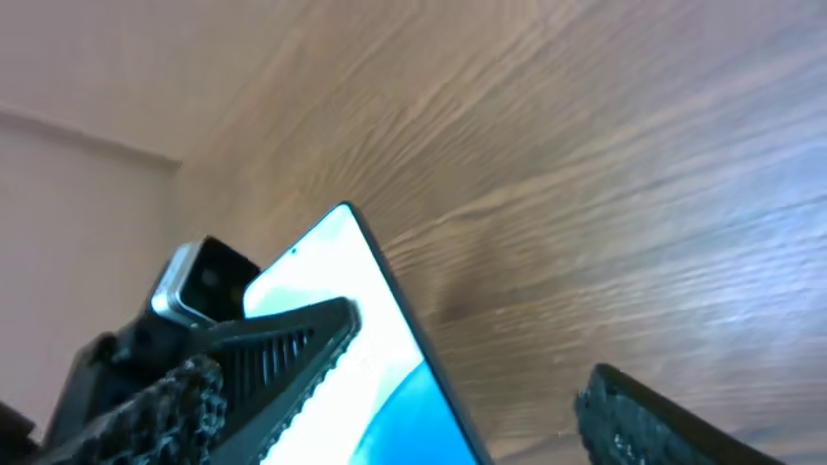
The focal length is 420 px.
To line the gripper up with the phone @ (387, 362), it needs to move 8 millimetres left.
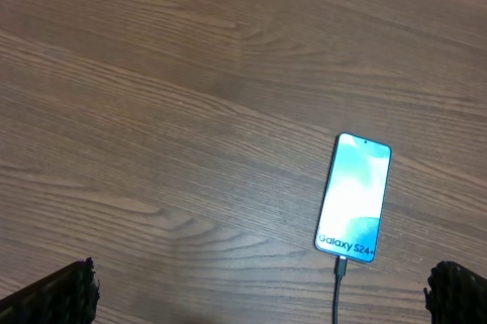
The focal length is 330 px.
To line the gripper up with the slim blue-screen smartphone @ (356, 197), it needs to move 130 millimetres right.
